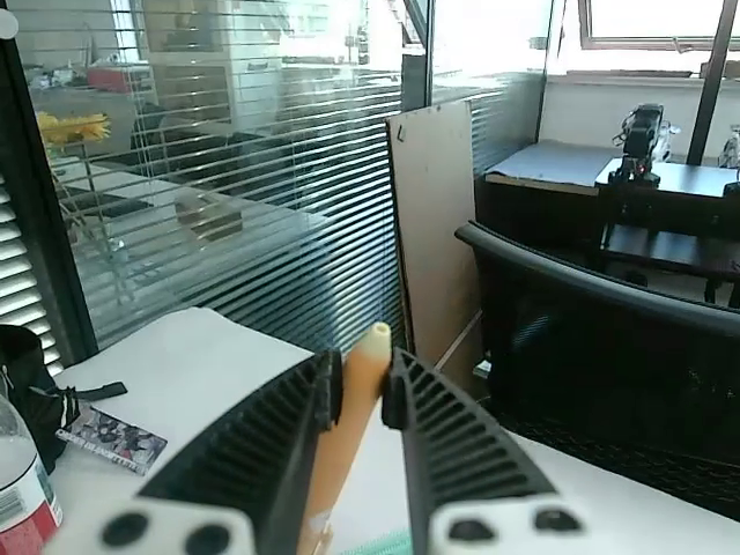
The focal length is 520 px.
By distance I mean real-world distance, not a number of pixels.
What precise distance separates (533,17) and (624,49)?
0.38 meters

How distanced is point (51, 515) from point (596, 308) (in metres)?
0.55

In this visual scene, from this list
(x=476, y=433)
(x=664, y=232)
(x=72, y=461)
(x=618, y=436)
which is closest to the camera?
(x=476, y=433)

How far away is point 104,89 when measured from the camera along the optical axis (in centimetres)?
70.1

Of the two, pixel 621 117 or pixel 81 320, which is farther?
pixel 621 117

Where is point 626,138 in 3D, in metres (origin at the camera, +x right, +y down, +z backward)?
(0.494, -0.283, -1.060)

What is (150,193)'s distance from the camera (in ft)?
2.60

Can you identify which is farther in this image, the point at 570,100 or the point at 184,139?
the point at 570,100

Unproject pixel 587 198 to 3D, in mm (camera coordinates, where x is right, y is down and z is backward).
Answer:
(625, -241, -1587)

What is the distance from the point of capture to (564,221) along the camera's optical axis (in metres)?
1.69

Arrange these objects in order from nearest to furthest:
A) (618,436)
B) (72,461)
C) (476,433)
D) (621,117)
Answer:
1. (476,433)
2. (72,461)
3. (618,436)
4. (621,117)

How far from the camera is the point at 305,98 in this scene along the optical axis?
1.00 m

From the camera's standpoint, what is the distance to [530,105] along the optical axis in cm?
181.6

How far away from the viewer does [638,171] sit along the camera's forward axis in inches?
43.07

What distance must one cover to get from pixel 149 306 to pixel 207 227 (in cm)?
16.2

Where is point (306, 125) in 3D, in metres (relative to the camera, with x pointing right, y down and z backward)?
(-0.147, -0.299, -1.022)

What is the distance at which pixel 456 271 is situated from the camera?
1442mm

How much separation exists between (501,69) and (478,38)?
19.3 cm

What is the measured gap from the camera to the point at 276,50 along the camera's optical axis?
920 mm

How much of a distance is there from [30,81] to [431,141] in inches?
32.91

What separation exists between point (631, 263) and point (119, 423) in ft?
3.59

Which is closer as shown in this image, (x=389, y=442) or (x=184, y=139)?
(x=389, y=442)

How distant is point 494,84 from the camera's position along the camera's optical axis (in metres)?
1.55
